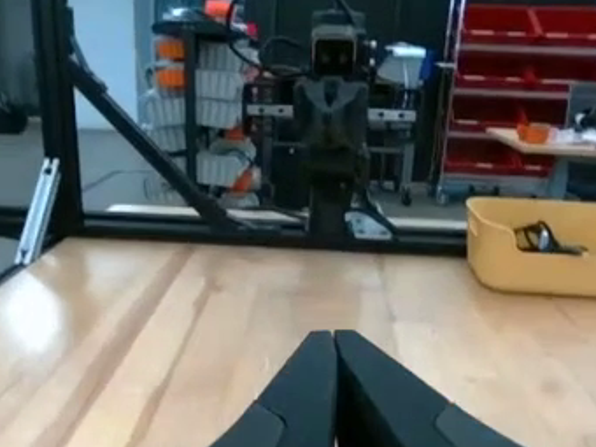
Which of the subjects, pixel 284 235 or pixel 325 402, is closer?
pixel 325 402

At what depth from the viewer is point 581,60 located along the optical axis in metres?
4.186

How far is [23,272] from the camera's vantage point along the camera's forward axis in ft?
2.057

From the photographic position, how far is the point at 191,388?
42.0 cm

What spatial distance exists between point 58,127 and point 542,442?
25.24 inches

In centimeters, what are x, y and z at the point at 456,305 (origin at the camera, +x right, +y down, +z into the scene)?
(16.5, 8.7, 59.5)

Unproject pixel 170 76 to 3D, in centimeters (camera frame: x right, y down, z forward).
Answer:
(-60.2, -68.9, 267.5)

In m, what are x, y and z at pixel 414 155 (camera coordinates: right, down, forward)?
(0.907, -0.531, 4.535)

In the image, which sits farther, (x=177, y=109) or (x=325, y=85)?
(x=177, y=109)

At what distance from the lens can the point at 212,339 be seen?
0.496 meters

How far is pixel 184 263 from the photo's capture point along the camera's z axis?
681mm

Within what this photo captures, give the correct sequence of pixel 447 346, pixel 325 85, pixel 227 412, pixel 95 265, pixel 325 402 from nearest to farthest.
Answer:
pixel 325 402 → pixel 227 412 → pixel 447 346 → pixel 325 85 → pixel 95 265

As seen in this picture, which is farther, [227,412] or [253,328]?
[253,328]

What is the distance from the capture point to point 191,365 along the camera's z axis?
451mm

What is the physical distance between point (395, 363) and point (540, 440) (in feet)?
1.148

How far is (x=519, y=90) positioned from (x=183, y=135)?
2.668 metres

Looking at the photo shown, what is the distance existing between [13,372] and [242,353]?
184 mm

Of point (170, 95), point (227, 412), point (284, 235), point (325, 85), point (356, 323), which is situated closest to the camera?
point (227, 412)

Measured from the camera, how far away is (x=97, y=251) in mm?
710

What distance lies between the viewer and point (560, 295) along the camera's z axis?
24.94 inches

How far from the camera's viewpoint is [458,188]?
4.499 metres

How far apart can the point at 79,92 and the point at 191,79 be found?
2025 mm

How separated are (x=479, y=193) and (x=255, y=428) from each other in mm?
4658
